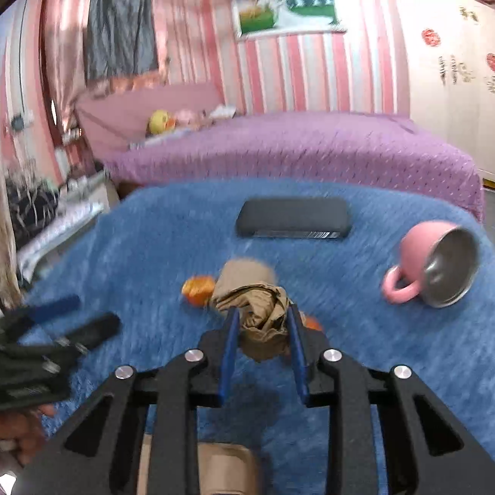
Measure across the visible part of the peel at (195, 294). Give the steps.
Physical size ≈ 3.1 cm
Edges: (193, 305), (201, 275)
Size in pixels = sqrt((201 - 193)^2 + (305 - 275)^2) = 31 px
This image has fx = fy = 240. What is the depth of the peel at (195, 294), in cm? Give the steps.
Distance from the camera = focal length * physical size / size in pixels = 240 * 3.1 / 31 = 24.0 cm
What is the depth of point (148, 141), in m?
1.470
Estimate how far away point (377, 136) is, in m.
0.855
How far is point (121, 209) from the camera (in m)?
0.437
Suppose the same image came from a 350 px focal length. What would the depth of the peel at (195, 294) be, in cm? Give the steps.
Distance from the camera = focal length * physical size / size in pixels = 350 * 3.1 / 31 = 35.0 cm
